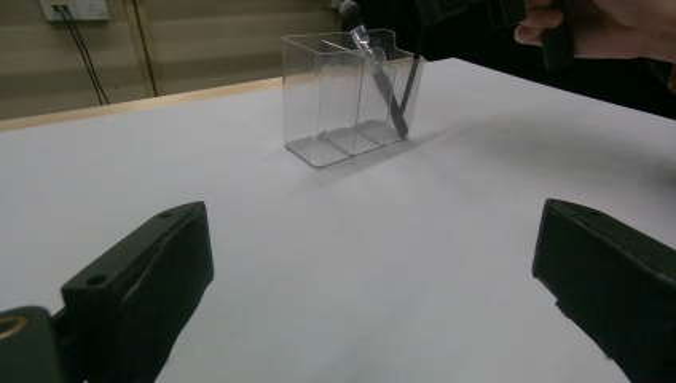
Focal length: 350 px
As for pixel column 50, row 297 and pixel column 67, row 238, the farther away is pixel column 67, row 238.
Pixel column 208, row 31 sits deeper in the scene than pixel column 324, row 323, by 122.6cm.
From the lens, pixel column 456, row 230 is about 25.6cm away.
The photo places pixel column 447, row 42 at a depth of 113.7cm.
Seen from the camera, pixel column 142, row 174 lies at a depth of 28.4cm.
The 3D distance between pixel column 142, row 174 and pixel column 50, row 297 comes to 12.3cm.
